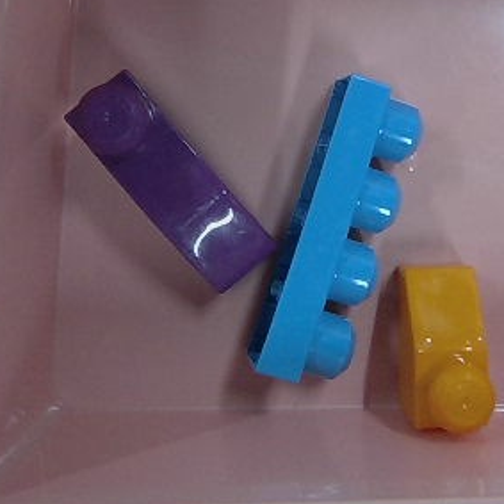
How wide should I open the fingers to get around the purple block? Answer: It measures about 3.0 cm.
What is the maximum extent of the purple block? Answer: Around 9.8 cm long.
